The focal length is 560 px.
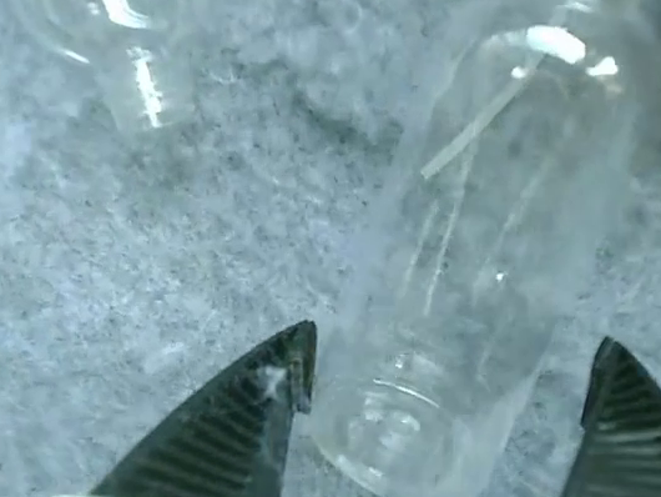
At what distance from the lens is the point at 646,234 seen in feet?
0.381

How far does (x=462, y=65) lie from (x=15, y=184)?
0.430 ft

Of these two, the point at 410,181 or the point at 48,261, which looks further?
the point at 48,261

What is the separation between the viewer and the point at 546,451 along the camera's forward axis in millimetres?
129

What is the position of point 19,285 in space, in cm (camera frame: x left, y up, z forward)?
(9.2, -1.1, 17.4)

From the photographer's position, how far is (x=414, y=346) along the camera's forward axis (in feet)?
0.416

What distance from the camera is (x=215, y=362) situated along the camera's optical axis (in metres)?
0.156

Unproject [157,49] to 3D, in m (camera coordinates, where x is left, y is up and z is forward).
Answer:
(0.045, 0.052, 0.149)

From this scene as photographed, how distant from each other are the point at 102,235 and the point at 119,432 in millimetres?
57

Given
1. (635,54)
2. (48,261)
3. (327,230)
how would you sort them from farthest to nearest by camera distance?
(48,261) → (327,230) → (635,54)

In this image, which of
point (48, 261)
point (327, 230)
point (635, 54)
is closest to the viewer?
point (635, 54)

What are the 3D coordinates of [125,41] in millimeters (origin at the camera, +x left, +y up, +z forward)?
(54, 55, 152)

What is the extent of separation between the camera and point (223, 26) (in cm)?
14.2

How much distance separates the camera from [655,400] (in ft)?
0.301

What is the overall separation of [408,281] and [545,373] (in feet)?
0.123

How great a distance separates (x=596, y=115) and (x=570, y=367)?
0.183 ft

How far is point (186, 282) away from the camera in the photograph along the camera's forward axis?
6.12 inches

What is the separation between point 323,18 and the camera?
0.134 m

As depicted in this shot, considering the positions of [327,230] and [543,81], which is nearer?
[543,81]

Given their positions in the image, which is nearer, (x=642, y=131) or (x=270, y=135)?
(x=642, y=131)

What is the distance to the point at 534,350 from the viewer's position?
127 mm

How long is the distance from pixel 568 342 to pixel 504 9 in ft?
0.247

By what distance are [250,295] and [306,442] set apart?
1.62 inches
